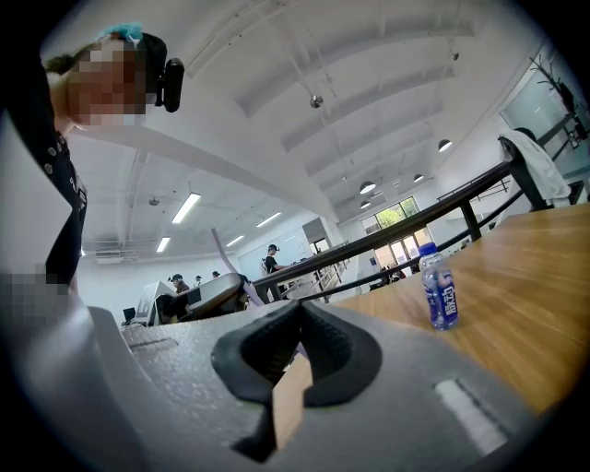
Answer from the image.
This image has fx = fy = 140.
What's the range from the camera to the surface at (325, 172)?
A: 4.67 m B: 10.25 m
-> A: 4.67 m
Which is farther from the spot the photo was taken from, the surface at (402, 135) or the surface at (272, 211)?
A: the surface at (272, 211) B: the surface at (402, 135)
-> A: the surface at (272, 211)
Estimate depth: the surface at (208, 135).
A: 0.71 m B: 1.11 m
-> B: 1.11 m
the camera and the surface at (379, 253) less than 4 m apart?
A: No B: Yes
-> A: No
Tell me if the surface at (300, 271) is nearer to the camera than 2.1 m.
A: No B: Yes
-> B: Yes
